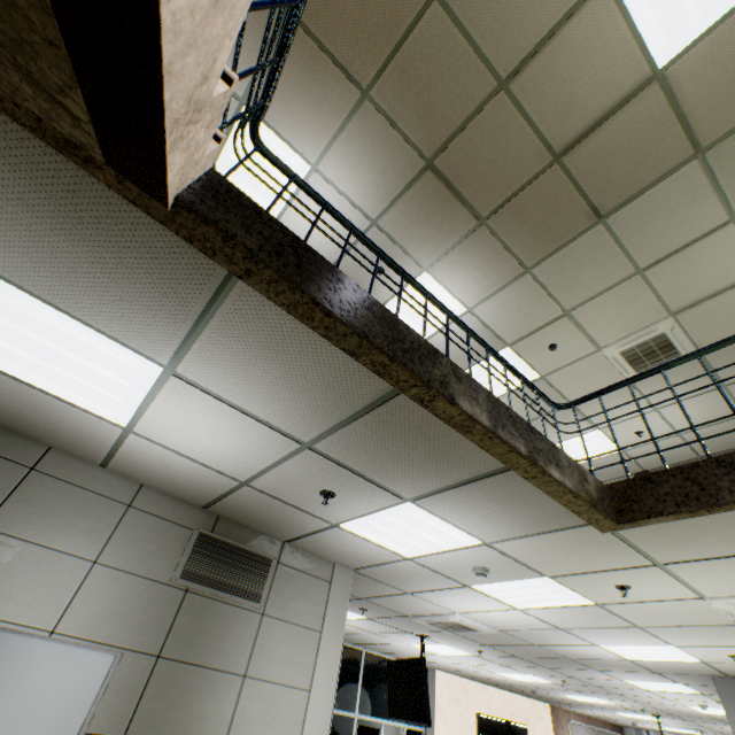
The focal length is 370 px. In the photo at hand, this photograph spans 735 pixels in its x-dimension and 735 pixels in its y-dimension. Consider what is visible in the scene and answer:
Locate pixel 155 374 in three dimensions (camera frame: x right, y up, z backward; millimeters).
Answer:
(-1287, -45, -2232)

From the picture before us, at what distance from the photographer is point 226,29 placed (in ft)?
2.76

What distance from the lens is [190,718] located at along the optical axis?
302 cm

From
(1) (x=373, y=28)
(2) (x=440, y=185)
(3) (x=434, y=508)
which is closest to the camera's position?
(3) (x=434, y=508)

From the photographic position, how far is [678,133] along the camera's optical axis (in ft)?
12.5

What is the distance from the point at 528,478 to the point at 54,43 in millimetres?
2648

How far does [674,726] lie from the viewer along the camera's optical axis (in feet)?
37.5

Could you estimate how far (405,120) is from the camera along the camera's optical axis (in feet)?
13.4

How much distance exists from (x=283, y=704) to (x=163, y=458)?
262 centimetres

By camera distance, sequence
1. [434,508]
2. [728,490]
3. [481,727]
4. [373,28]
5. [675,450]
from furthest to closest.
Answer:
[481,727] > [675,450] > [373,28] > [434,508] > [728,490]

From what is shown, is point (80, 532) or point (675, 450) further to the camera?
point (675, 450)

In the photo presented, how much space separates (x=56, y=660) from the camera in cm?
243

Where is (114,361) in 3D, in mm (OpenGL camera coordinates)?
(-1511, 38, -2193)

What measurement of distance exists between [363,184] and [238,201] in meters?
3.55

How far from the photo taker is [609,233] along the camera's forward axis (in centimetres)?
463

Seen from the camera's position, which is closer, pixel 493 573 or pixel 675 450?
pixel 493 573

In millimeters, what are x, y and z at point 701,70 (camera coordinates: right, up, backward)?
(3133, 2788, -3451)

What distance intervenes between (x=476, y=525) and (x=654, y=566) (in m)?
1.61

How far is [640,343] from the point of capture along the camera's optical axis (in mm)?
5668

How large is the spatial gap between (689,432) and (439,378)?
307 inches

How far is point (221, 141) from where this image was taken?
54.7 inches

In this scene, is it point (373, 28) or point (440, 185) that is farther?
point (440, 185)

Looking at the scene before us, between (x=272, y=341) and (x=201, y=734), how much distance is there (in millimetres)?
3461
